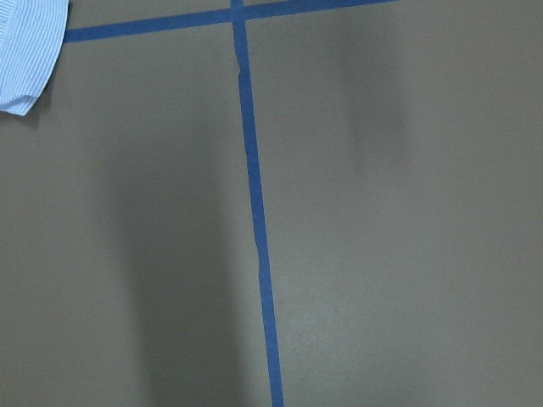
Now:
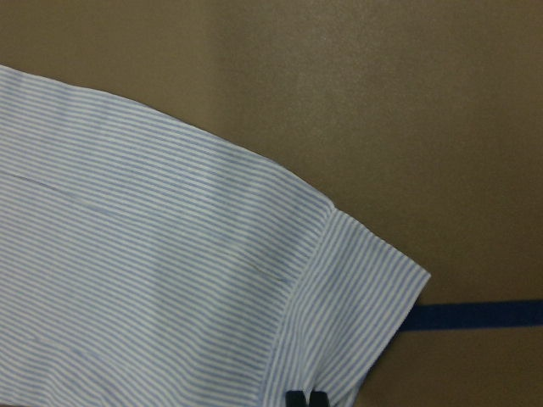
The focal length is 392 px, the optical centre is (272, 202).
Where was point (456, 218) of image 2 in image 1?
out of view
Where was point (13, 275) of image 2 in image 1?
out of view
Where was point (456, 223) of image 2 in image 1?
out of view
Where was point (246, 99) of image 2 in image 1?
out of view
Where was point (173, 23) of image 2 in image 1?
out of view
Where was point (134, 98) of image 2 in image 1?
out of view
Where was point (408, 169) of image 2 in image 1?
out of view
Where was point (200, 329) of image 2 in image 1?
out of view
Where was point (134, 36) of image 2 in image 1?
out of view
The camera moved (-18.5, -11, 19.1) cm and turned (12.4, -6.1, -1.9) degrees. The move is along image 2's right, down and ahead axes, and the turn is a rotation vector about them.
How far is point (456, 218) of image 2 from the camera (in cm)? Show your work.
Match in image 1: out of view, so can't triangulate
Depth by eye ≈ 15.7 cm
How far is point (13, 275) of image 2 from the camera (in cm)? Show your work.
Match in image 1: out of view, so can't triangulate
Depth by eye ≈ 18.6 cm
